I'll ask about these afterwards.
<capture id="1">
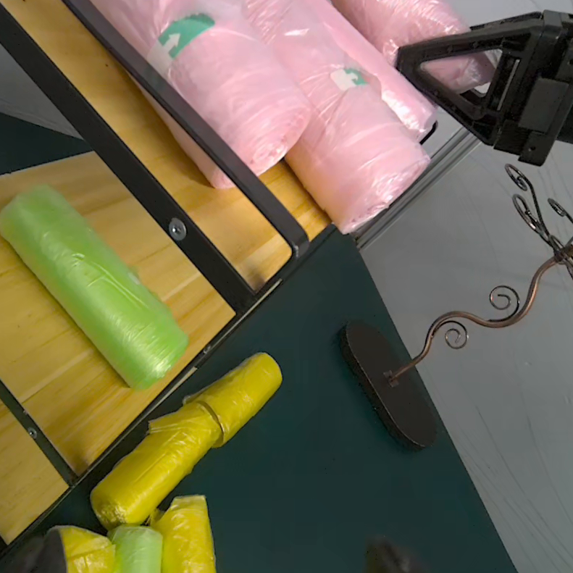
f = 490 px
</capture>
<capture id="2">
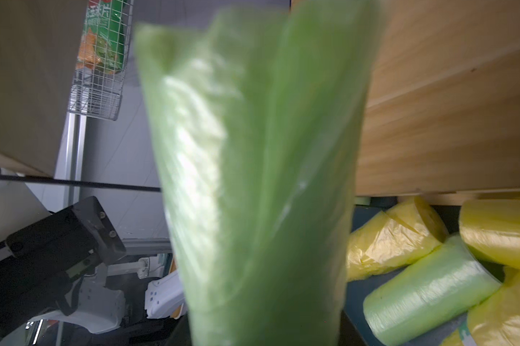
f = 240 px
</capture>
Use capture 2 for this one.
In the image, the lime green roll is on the right.
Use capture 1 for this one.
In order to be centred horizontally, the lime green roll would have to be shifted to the right.
